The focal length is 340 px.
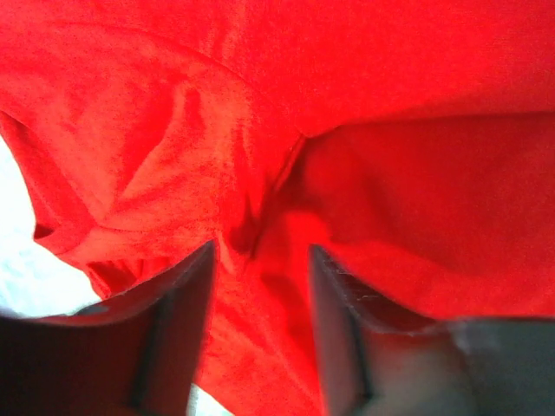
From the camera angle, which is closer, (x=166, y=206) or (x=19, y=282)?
(x=166, y=206)

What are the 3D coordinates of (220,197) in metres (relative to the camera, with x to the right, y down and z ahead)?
(-0.028, -0.007, 0.171)

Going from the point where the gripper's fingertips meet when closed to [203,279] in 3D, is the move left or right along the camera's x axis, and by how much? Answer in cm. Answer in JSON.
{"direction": "left", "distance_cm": 1.9}

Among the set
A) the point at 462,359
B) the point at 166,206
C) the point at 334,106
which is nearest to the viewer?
the point at 462,359

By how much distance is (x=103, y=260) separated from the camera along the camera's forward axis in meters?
0.220

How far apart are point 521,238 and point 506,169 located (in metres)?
0.029

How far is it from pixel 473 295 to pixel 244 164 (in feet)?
0.387

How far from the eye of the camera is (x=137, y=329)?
6.4cm

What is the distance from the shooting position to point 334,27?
0.389ft

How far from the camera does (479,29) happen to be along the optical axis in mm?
105

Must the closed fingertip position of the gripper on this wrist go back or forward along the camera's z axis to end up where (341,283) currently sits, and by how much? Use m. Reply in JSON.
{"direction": "back", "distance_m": 0.053}

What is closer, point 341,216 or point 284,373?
point 341,216

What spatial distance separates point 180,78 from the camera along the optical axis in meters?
0.152

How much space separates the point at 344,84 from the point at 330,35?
0.69 inches

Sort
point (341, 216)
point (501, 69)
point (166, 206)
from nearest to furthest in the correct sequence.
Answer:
point (501, 69) < point (341, 216) < point (166, 206)

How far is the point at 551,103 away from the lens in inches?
4.17

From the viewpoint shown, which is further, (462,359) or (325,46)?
(325,46)

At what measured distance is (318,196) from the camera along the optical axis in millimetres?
155

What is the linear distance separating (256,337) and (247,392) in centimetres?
6.1

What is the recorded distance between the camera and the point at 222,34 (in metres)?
0.133

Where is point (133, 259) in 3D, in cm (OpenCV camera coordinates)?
(-9.2, 3.2, 21.8)

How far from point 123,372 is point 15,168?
25.1cm

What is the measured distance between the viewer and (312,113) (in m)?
0.135

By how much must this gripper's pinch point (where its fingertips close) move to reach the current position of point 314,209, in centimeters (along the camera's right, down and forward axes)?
(2.4, -1.8, 1.0)

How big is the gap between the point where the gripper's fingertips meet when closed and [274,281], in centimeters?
4.0

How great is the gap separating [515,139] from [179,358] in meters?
0.128

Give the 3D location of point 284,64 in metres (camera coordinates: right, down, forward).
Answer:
(0.003, -0.056, 0.130)
